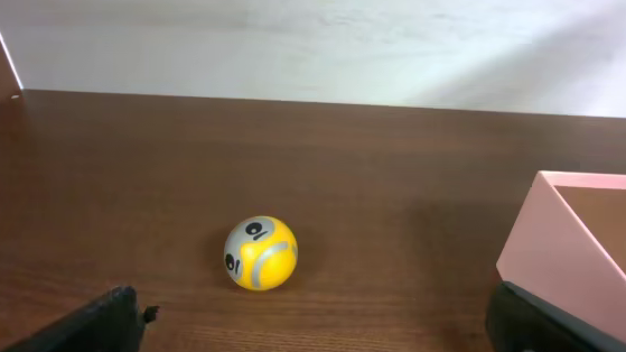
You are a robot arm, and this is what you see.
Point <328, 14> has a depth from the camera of 0.544 metres.
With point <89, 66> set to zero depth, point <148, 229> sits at -0.262 metres.
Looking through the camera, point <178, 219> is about 0.370 metres away.
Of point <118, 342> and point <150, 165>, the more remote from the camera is point <150, 165>.
